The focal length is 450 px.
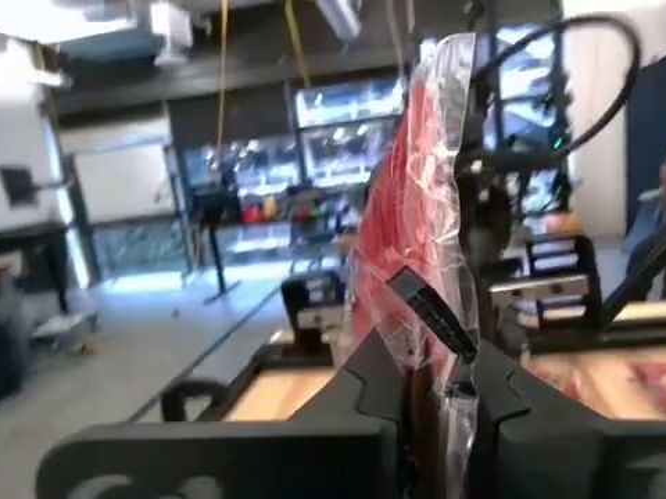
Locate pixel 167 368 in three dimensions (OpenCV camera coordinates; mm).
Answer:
(-1072, 775, 3031)

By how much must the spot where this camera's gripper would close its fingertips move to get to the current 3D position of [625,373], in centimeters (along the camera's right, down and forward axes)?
(37.2, 14.7, 45.7)

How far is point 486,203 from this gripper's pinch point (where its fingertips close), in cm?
23.3

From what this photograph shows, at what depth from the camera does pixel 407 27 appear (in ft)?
13.32

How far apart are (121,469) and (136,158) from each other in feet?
17.35

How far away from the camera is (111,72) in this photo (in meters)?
4.70

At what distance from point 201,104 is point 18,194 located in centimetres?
176.3

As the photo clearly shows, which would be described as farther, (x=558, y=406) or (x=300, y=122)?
(x=300, y=122)

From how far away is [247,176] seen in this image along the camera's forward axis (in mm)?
4621

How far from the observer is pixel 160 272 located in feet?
16.44

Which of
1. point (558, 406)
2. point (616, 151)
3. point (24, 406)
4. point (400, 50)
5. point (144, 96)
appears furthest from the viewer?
point (144, 96)

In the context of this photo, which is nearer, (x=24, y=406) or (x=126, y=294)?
(x=24, y=406)

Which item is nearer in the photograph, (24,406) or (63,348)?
(24,406)

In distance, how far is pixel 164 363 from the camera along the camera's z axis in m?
3.10

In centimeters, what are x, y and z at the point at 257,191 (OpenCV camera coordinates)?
(-73.2, -56.9, 453.9)

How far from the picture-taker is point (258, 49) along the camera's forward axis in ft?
14.40

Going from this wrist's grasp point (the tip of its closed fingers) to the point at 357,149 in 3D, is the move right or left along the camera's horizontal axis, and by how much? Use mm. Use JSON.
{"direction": "right", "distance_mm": 226}

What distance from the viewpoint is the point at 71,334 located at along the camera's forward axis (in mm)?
3686

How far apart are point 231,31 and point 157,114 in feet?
3.67

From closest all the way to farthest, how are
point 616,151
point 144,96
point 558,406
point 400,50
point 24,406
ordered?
point 558,406
point 24,406
point 616,151
point 400,50
point 144,96

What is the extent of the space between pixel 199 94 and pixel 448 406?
4.96 m

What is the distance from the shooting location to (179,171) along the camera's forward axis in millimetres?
4758

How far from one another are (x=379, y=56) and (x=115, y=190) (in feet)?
10.01

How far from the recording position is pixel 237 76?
4.48 metres

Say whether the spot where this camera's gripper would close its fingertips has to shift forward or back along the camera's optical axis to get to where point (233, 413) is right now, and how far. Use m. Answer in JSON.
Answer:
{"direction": "forward", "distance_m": 0.519}

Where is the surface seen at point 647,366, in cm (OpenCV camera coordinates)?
(41.3, 15.4, 54.9)

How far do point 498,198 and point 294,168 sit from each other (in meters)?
4.30
